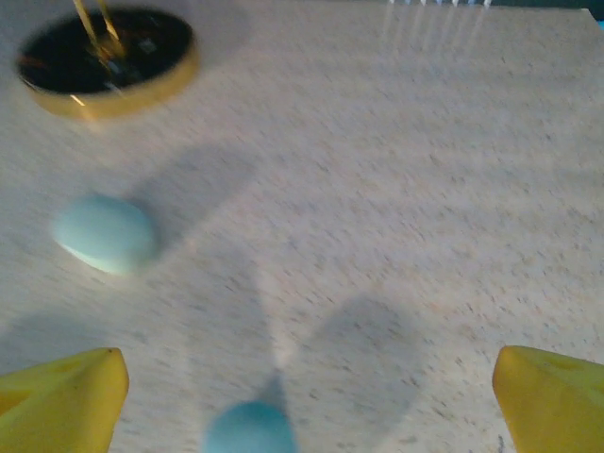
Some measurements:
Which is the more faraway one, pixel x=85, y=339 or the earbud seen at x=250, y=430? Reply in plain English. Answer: Comparing how far pixel x=85, y=339 and the earbud seen at x=250, y=430 are from the camera, the farther is pixel x=85, y=339.
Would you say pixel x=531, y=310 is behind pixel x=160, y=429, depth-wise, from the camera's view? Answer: Yes.
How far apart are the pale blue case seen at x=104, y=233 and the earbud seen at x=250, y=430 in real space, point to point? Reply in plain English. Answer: Going straight from the pale blue case seen at x=104, y=233 to the earbud seen at x=250, y=430 covers 0.135 metres.
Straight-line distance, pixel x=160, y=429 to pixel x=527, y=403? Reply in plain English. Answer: The distance separating pixel x=160, y=429 and pixel x=527, y=403 is roughly 0.163 metres.
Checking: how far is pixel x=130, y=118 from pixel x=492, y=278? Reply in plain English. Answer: A string stretched from pixel x=130, y=118 to pixel x=492, y=278 would measure 0.298 metres.
